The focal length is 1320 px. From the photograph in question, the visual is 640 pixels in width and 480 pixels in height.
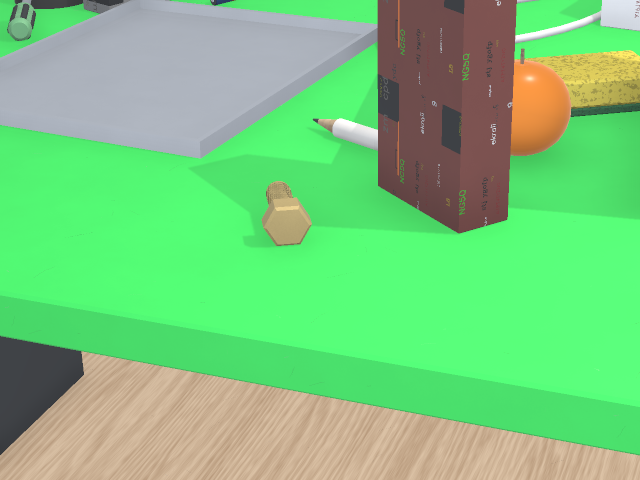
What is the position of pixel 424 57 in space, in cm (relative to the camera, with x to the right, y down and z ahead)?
(6.1, -10.7, 77.7)

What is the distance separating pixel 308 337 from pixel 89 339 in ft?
0.421

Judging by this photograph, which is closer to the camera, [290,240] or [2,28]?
[290,240]

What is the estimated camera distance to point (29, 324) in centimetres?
73.7

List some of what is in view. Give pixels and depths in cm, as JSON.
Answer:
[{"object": "screwdriver", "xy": [22, 21], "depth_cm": 116.8}]

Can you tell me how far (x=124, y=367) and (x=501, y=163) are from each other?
49.32 inches

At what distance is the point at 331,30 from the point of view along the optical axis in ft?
3.859

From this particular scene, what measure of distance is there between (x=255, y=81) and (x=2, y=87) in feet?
0.660

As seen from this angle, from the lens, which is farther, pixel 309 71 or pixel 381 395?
pixel 309 71

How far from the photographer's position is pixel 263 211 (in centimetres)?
82.7

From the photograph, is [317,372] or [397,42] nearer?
[317,372]

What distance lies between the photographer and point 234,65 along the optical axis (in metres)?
1.090

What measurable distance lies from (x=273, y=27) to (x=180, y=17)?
0.096 metres

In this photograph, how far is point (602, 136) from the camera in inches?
36.73

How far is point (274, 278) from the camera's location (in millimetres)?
743

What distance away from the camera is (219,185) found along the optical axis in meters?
0.867

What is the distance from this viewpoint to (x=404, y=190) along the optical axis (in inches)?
32.74

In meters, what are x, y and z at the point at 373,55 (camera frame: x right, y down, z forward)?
(0.045, -0.156, 1.117)
